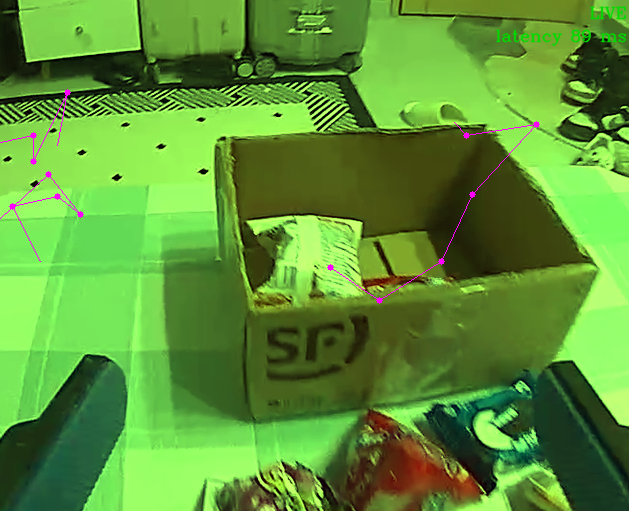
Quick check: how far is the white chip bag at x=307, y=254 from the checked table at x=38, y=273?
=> About 0.260 meters.
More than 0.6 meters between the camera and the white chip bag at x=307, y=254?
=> No.
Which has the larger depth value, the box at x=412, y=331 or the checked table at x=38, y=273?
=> The checked table.
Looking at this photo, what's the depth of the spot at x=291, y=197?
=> About 0.503 meters.
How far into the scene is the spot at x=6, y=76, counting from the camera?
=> About 1.870 meters.
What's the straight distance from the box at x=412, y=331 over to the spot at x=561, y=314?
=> About 0.112 meters.
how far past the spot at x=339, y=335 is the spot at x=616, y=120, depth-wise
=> About 1.385 meters.
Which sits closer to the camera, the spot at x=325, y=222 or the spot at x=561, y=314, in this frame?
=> The spot at x=561, y=314.
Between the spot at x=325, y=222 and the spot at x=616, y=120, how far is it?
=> About 1.656 meters.
